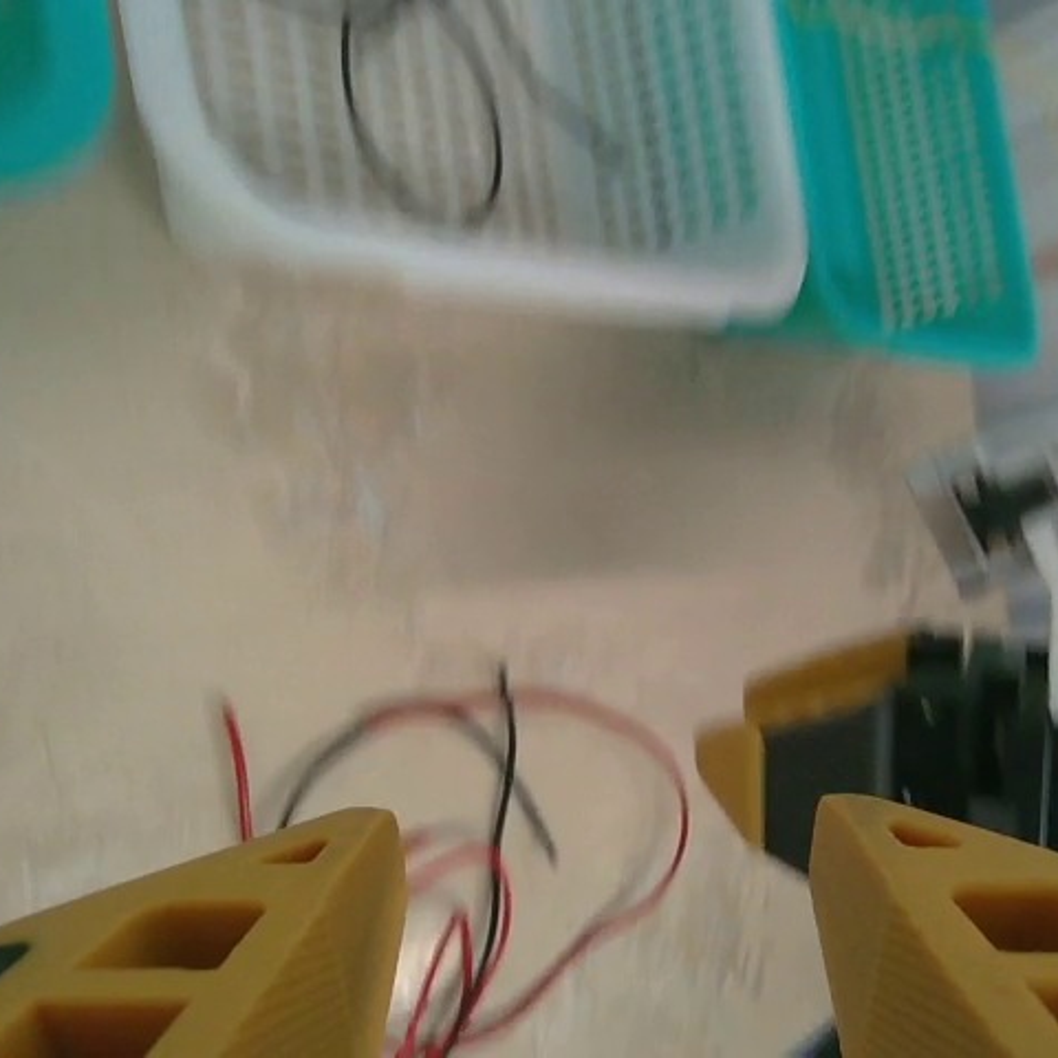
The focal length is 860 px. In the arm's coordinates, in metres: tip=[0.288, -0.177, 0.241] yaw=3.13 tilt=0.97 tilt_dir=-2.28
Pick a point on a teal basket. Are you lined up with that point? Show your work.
Teal basket: pixel (7, 82)
Spot straight below the gripper: (84, 762)
Error right in the picture ≈ -0.055 m
Error up in the picture ≈ 0.145 m
Picture right, in the arm's axes = (cos(yaw), sin(yaw)) = (cos(3.13), sin(3.13)) = (-1.000, 0.012)
Picture up, in the arm's axes = (-sin(yaw), cos(yaw)) = (-0.012, -1.000)
Move = error right * picture right + error up * picture up = -0.055 * (-1.000, 0.012) + 0.145 * (-0.012, -1.000) = (0.053, -0.146) m
New position = tip + move = (0.288, -0.177) + (0.053, -0.146) = (0.341, -0.323) m
Distance to move = sqrt(0.053^2 + (-0.146)^2) = 0.155 m
Lined up (within 0.02 m)? 0.155 >= 0.02, so no
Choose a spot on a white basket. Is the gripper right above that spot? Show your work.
White basket: pixel (682, 230)
Spot straight below the gripper: (84, 762)
Error right in the picture ≈ 0.197 m
Error up in the picture ≈ 0.230 m
Picture right, in the arm's axes = (cos(yaw), sin(yaw)) = (cos(3.13), sin(3.13)) = (-1.000, 0.012)
Picture up, in the arm's axes = (-sin(yaw), cos(yaw)) = (-0.012, -1.000)
Move = error right * picture right + error up * picture up = 0.197 * (-1.000, 0.012) + 0.230 * (-0.012, -1.000) = (-0.200, -0.228) m
New position = tip + move = (0.288, -0.177) + (-0.200, -0.228) = (0.088, -0.405) m
Distance to move = sqrt((-0.200)^2 + (-0.228)^2) = 0.303 m
Lined up (within 0.02 m)? 0.303 >= 0.02, so no
